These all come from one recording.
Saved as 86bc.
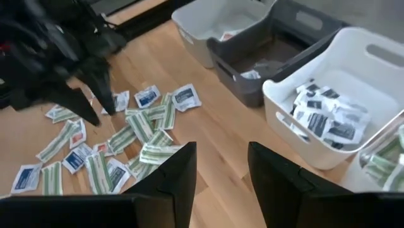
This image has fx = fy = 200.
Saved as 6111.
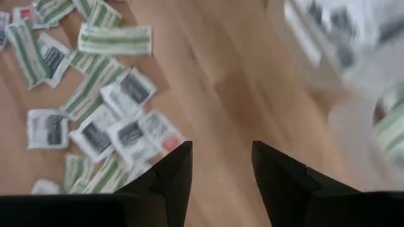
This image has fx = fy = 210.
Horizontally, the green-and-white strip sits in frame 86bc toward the left.
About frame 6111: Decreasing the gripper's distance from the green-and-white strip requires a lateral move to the left.
